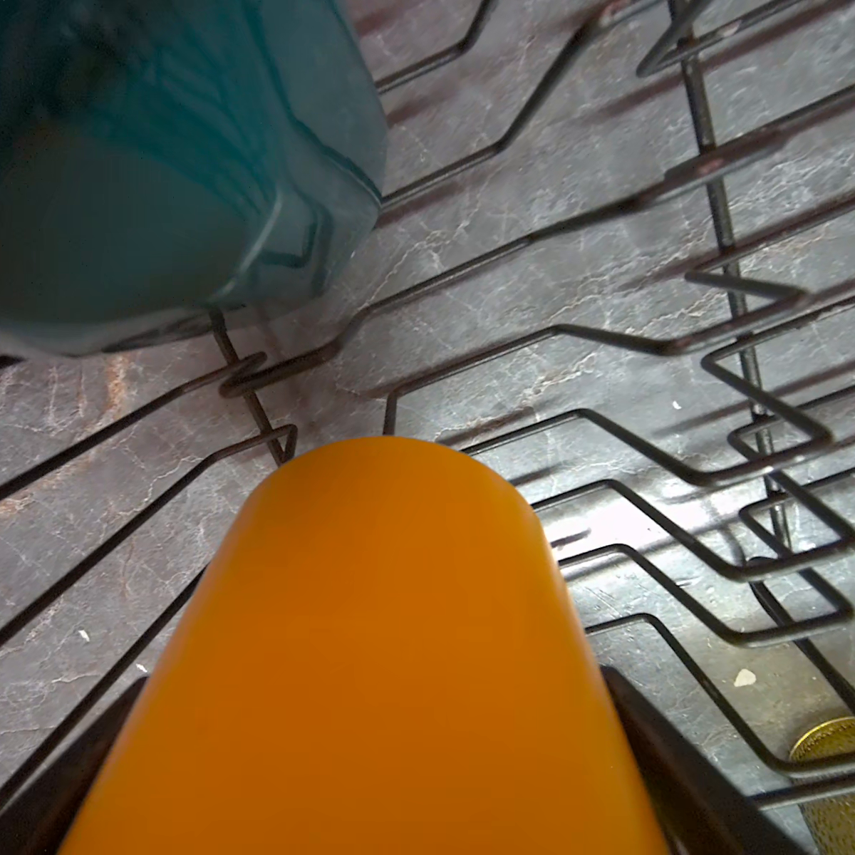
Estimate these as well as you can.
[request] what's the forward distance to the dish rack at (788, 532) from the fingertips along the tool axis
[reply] 8.4 cm from the fingertips.
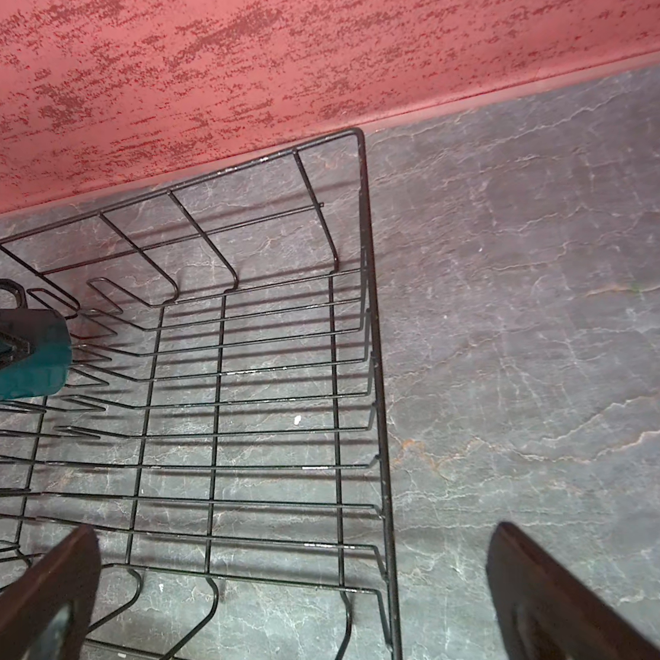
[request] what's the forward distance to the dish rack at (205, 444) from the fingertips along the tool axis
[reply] 22.9 cm from the fingertips.
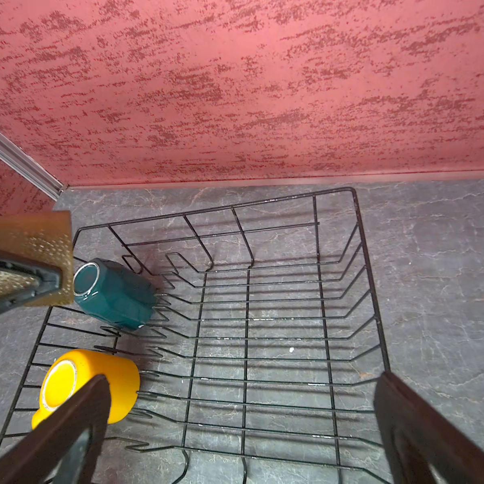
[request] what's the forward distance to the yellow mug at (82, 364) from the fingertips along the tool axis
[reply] 16.7 cm from the fingertips.
